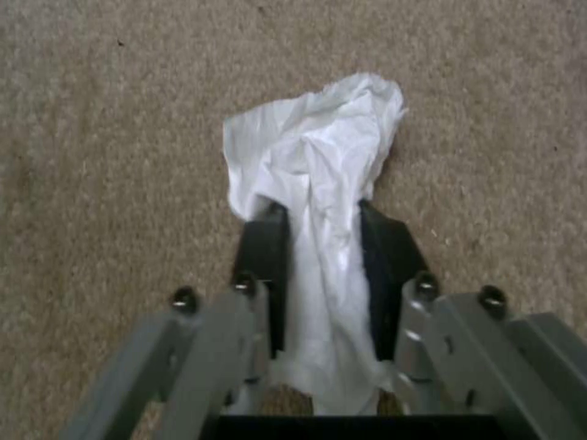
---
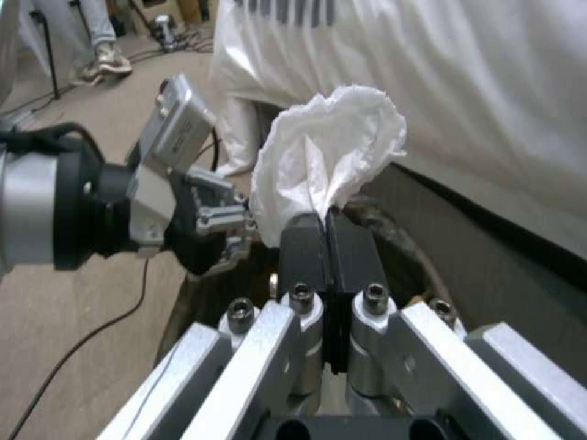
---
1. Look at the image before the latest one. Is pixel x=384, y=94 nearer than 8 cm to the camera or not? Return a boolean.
false
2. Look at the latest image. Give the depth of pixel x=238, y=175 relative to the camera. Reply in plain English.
The camera is 103.1 cm from pixel x=238, y=175.
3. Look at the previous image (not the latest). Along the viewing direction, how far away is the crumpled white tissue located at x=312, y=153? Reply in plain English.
Roughly 11.4 cm.
